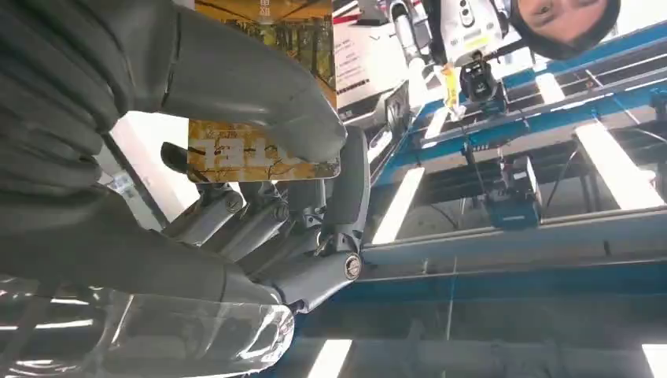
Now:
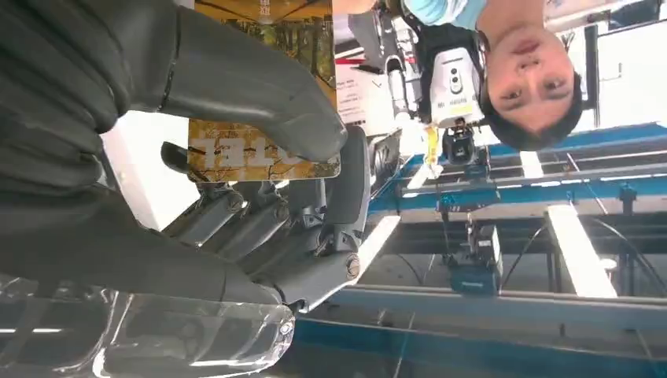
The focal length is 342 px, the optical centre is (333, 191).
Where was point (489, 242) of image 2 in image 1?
[525, 174]
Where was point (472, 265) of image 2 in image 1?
[510, 200]
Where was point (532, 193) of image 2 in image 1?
[557, 118]
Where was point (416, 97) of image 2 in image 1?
[427, 39]
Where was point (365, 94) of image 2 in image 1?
[365, 51]
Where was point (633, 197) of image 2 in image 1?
[665, 100]
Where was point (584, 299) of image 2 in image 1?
[630, 212]
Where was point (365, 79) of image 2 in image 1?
[363, 35]
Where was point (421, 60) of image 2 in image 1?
[427, 0]
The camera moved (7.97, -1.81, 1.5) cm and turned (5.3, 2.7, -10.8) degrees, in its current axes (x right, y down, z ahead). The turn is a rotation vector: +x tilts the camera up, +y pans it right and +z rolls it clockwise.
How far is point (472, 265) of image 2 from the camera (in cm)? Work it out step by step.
Match in image 1: (510, 200)
Lens distortion: small
Without the rotation = (510, 200) rotated by (-5.3, -2.7, 10.8) degrees = (484, 262)
Disparity in x = 484 - 472 = 12 px
Pixels from centre = 484 - 333 = 151 px
Depth = (focal length * move right - pixels from centre * move ahead) / disparity = (342 * 7.97 - 151 * 1.5) / 12 = (2725.74 - 226.5) / 12 = 2499.24 / 12 = 208.3 cm
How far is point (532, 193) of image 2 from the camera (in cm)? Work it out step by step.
Match in image 1: (557, 118)
Lens distortion: small
Without the rotation = (557, 118) rotated by (-5.3, -2.7, 10.8) degrees = (539, 192)
Disparity in x = 539 - 532 = 7 px, too small to triangulate
Estimated depth ~ 419.6 cm
